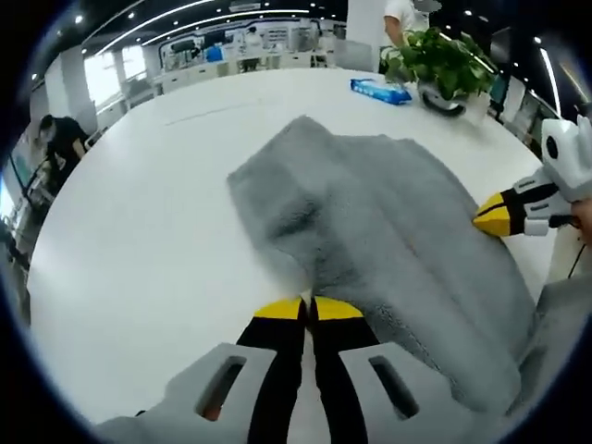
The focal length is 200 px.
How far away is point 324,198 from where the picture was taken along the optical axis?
0.154 metres

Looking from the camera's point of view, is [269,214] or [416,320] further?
[269,214]

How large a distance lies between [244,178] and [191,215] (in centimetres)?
6.8

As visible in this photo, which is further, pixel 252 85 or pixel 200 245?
pixel 252 85

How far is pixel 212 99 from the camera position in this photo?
1.467 feet

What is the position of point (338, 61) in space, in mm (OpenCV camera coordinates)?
(427, -1916, 1862)

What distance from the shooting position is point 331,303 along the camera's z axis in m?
0.096

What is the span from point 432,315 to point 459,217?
11.8cm

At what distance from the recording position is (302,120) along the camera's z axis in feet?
0.657

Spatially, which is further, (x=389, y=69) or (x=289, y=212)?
(x=389, y=69)

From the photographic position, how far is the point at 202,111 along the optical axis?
378 mm

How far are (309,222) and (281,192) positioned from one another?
3.8cm

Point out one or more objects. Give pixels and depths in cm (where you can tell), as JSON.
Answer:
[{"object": "grey towel", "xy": [388, 223]}, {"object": "blue packet", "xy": [379, 90], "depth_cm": 43.6}, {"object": "white table", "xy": [140, 213], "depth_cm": 17.3}, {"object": "potted plant", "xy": [443, 60]}]

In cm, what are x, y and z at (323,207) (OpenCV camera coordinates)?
(1.5, -0.6, 15.1)

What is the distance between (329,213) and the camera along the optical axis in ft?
0.484

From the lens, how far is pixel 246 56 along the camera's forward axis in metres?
2.127

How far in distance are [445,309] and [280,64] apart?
2.882m

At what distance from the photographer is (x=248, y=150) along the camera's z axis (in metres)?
0.248
